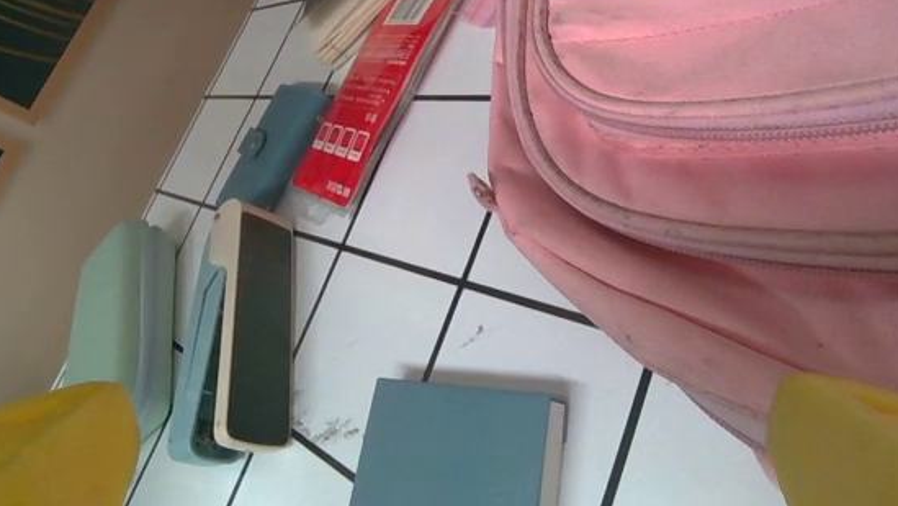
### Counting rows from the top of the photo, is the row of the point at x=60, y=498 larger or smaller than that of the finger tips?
larger

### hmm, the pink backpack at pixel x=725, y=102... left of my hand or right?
right

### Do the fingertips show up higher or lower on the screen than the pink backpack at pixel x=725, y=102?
lower

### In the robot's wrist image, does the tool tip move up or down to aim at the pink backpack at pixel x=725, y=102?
up

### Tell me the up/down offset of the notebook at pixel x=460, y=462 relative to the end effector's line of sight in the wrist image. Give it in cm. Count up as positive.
-14.0

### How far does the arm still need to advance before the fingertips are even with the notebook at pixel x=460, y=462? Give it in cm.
10.7

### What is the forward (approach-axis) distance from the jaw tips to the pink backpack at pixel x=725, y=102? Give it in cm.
9.2

